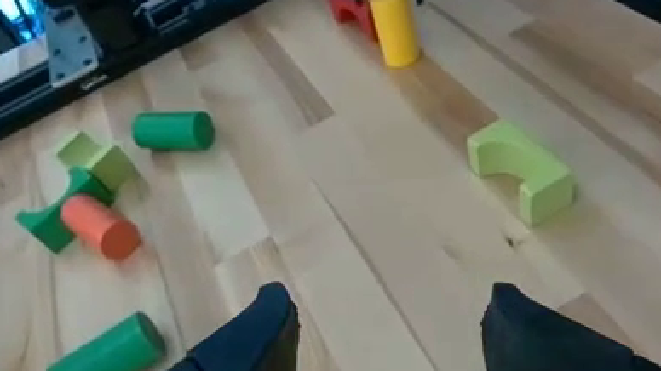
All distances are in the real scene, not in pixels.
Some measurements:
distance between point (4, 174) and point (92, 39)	17cm
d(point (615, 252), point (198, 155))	31cm
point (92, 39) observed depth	58cm
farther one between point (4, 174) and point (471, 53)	point (4, 174)
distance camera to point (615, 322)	27cm
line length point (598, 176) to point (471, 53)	15cm
